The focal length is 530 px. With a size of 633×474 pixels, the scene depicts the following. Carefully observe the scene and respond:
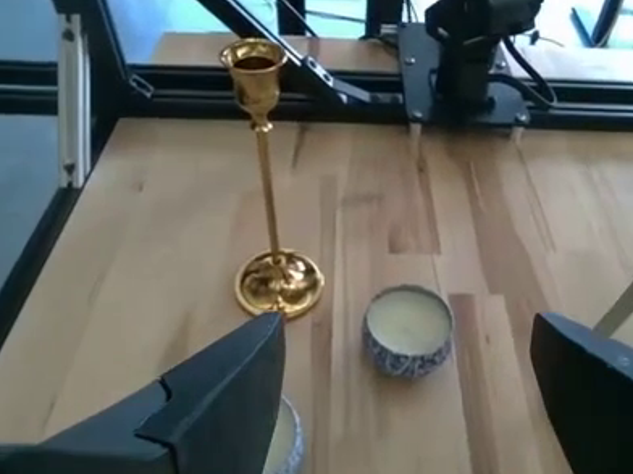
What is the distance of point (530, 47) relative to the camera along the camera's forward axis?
0.62 metres

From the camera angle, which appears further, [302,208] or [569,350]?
[302,208]

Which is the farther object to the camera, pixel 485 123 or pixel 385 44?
pixel 385 44

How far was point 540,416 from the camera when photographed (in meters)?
0.33

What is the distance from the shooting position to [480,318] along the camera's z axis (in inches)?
14.97

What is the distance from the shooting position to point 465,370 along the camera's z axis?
35.2 cm

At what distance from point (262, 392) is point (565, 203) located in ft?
1.46

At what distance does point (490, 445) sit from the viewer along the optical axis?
0.32 m

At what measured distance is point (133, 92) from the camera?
542 millimetres

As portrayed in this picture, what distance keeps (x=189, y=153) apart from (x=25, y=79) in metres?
0.21

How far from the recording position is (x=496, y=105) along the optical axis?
0.52 m

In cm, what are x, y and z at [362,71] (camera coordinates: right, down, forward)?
(5.3, -18.5, 58.6)

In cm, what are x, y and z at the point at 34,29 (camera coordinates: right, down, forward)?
(-122.8, -91.1, 242.5)

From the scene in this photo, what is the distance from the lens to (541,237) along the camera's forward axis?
0.43 metres

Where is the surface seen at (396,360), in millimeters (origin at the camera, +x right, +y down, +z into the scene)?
(51, 79, 328)

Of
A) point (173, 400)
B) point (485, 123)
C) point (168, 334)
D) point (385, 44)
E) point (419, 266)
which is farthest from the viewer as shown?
point (385, 44)

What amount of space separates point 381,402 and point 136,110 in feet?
1.29

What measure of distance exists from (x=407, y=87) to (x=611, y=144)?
0.22m

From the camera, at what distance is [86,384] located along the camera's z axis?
357 millimetres

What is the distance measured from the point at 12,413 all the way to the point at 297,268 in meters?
0.21

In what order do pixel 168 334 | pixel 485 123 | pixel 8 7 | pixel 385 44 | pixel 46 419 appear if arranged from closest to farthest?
1. pixel 46 419
2. pixel 168 334
3. pixel 485 123
4. pixel 385 44
5. pixel 8 7

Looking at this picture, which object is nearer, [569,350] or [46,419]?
[569,350]

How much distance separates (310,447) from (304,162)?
27.5 cm
